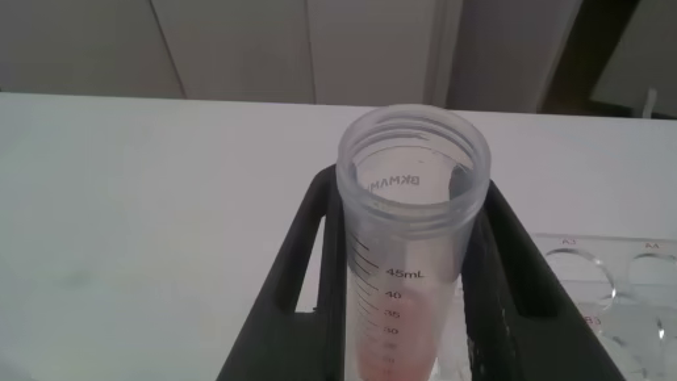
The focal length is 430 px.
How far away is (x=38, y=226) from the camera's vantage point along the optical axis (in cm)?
27.5

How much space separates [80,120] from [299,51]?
0.785 metres

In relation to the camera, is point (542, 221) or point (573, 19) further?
point (573, 19)

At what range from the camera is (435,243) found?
9.6 centimetres

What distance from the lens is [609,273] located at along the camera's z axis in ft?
0.580

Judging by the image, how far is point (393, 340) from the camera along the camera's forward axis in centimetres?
12.6

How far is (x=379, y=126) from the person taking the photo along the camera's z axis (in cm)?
11.1

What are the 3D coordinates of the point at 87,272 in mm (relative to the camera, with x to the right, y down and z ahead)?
(-144, 47, 253)

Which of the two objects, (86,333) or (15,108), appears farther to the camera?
(15,108)

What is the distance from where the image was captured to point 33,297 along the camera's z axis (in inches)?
9.58

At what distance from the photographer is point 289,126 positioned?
327 mm

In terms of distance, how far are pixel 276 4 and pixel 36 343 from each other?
2.977 feet

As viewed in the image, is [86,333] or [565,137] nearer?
[86,333]

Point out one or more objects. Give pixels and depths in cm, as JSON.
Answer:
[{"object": "graduated test tube", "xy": [410, 241], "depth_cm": 9.5}]

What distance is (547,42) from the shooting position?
880 mm

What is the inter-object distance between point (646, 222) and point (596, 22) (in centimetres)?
155.5

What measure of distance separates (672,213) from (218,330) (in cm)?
29.3

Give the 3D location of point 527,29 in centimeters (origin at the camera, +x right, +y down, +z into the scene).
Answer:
(40.2, -34.2, 88.5)
